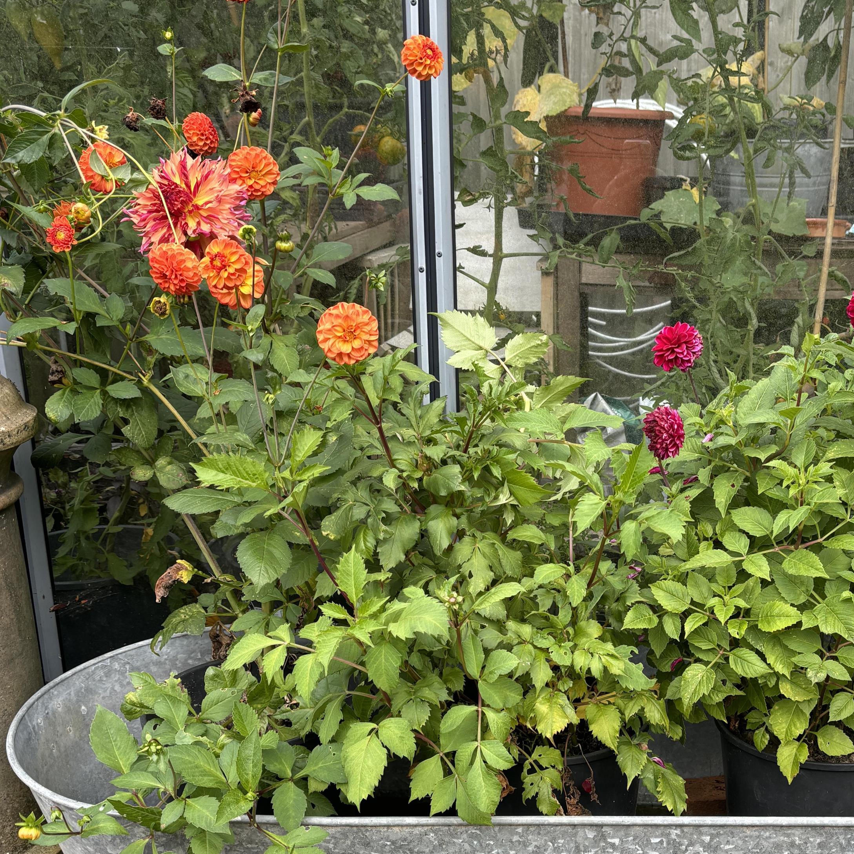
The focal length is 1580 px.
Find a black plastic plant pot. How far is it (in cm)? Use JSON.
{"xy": [825, 784], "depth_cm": 195.8}
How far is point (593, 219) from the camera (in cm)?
246.1
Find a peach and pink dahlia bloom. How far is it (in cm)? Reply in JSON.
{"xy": [188, 202], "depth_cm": 174.9}
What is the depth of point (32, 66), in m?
2.373
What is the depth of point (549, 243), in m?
2.473
